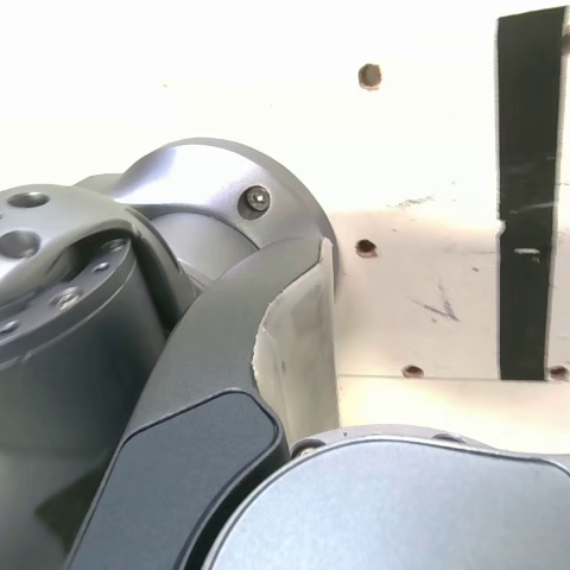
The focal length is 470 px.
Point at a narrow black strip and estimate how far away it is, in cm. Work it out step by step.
Position in the image: (530, 178)
Edge pixels: (499, 191), (558, 194)
Size in pixels = √((558 - 499)² + (194 - 191)²) = 59 px
Physical size ≈ 2.0 cm
Depth = focal length · physical size / size in pixels = 470 · 2.0 / 59 = 15.9 cm
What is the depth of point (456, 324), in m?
0.20
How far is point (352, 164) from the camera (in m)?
0.18
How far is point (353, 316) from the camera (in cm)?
21.6
